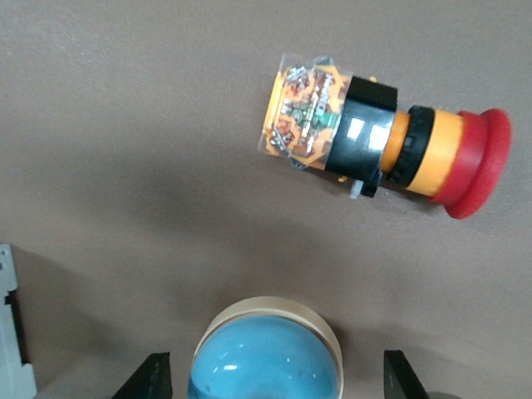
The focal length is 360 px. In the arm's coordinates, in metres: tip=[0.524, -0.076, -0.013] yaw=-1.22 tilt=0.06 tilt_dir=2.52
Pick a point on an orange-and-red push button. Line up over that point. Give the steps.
Orange-and-red push button: pixel (383, 136)
Spot straight below the gripper: (276, 358)
Offset right in the image ≈ 0.040 m
Offset up in the image ≈ 0.094 m
Image right, in the arm's axes = (cos(yaw), sin(yaw)) = (cos(-1.22), sin(-1.22)) = (0.344, -0.939)
Image up, in the arm's axes = (-sin(yaw), cos(yaw)) = (0.939, 0.344)
Move = offset right × image right + offset up × image up = 0.040 × (0.344, -0.939) + 0.094 × (0.939, 0.344) = (0.102, -0.005) m
New position = tip + move = (0.524, -0.076) + (0.102, -0.005) = (0.626, -0.081) m
Distance to move = √(0.102² + (-0.005)²) = 0.102 m
Lined up before moving (within 0.02 m)? 0.102 ≥ 0.02, so no
